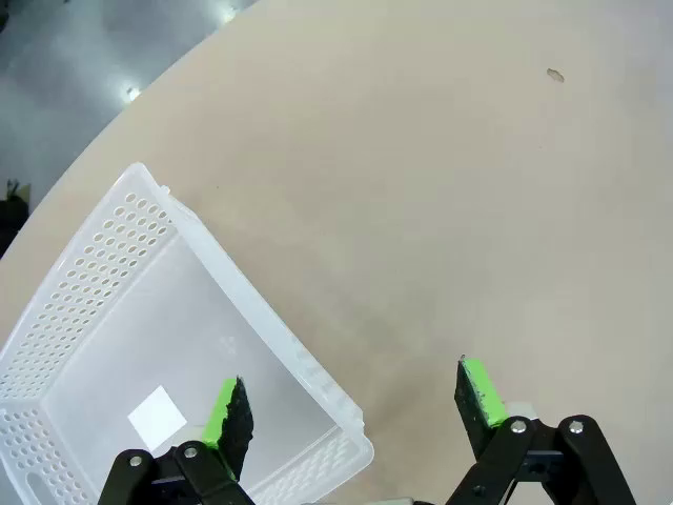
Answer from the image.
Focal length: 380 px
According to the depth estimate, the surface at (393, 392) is 9.1 inches from the camera.
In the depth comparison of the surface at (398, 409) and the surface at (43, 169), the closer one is the surface at (398, 409).
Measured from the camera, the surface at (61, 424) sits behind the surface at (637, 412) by 2.8 inches.
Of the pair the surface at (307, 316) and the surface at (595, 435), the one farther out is the surface at (307, 316).
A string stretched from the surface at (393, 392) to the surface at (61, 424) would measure 12.1 inches.
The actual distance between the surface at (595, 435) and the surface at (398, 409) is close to 6.3 inches.
